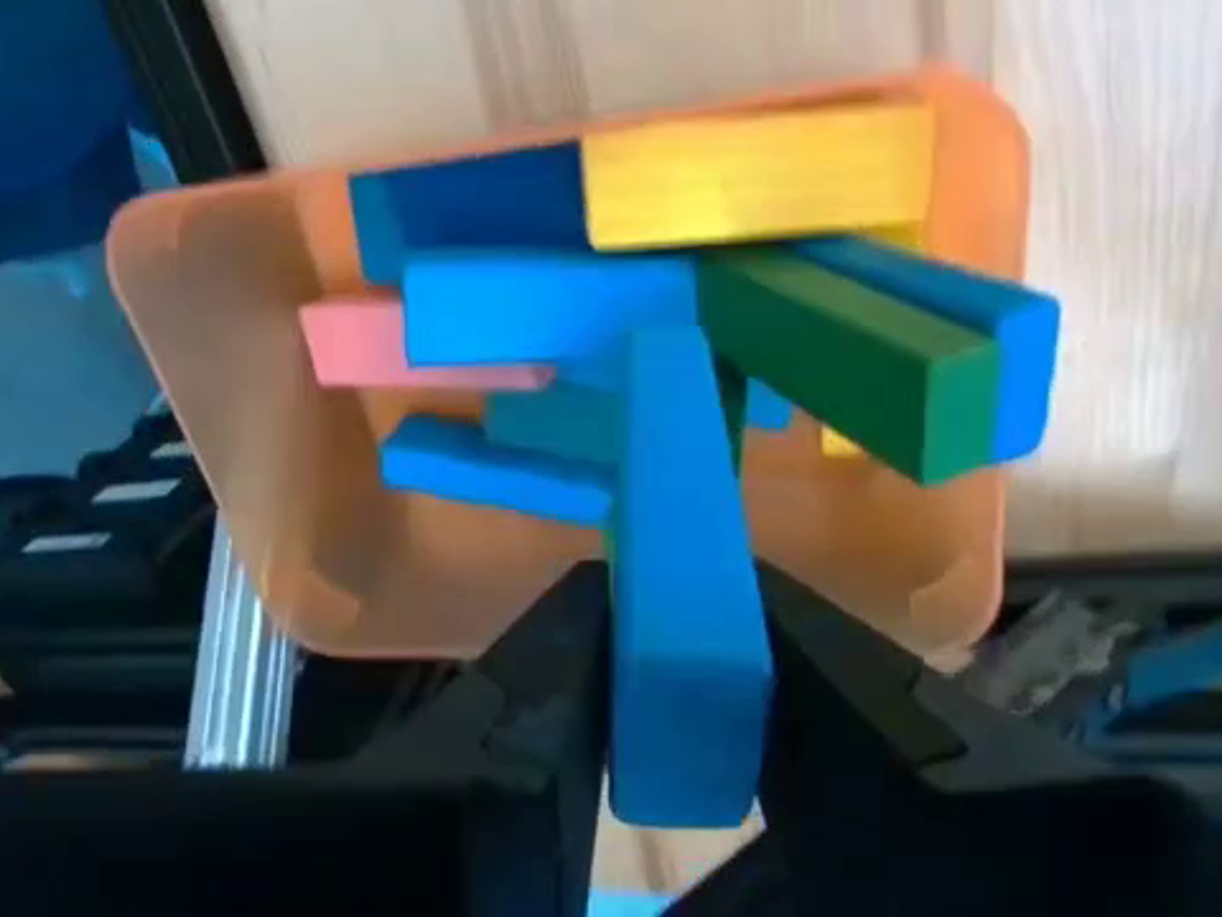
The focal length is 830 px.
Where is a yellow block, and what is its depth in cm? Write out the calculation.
Pixel: (815, 169)
Endpoints: (584, 190), (931, 161)
Size in pixels = sqrt((931 - 584)^2 + (190 - 161)^2) = 348 px
Actual size ≈ 6.8 cm
Distance = focal length * actual size / size in pixels = 830 * 6.8 / 348 = 16.2 cm
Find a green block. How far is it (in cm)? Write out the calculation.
Pixel: (884, 368)
Endpoints: (820, 416), (873, 292)
Size in pixels = sqrt((873 - 820)^2 + (416 - 292)^2) = 135 px
Actual size ≈ 2.4 cm
Distance = focal length * actual size / size in pixels = 830 * 2.4 / 135 = 14.8 cm
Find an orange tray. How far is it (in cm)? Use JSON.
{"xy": [398, 574], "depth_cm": 25.3}
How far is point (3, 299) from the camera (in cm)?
126.3
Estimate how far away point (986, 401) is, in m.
0.134
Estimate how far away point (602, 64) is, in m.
0.201
